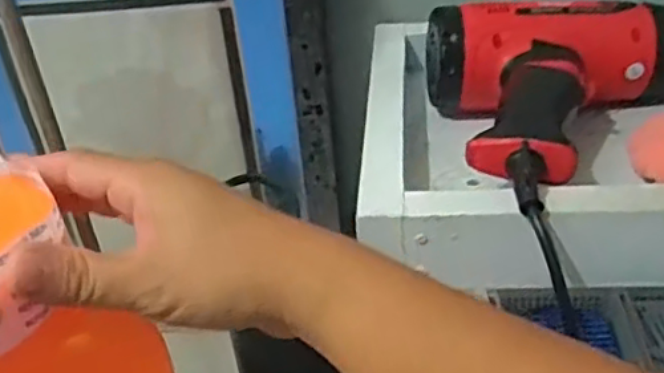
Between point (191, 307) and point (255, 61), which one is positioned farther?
point (255, 61)

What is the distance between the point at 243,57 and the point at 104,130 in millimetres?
173

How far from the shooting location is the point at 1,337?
11.78 inches

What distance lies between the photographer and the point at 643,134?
49.7 cm

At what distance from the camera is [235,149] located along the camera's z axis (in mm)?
781

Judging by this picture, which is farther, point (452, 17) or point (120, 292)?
point (452, 17)

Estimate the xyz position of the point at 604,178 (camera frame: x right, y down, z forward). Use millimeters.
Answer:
(172, -4, 486)

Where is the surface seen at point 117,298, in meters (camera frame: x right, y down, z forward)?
(-0.088, 0.046, 0.307)

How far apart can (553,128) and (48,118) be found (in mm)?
367

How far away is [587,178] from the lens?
0.485 meters

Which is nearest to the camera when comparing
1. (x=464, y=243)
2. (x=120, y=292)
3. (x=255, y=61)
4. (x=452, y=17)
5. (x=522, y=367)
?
(x=522, y=367)

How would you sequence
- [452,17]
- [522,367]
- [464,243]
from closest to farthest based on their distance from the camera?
[522,367], [464,243], [452,17]

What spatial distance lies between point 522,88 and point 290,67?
11.36 inches

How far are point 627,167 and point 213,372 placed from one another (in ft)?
1.624

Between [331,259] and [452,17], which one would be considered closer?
[331,259]

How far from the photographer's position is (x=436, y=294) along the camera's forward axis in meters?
0.302

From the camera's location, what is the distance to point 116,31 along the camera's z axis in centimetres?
72.2

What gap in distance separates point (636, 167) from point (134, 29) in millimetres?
462

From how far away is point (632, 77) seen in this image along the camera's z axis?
534 mm

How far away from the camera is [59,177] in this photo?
0.356 meters

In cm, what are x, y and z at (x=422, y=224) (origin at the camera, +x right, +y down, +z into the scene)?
(4.8, 2.1, 40.9)

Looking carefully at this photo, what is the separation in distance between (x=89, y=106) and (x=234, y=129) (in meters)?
0.147

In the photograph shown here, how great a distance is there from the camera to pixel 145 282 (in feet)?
1.013
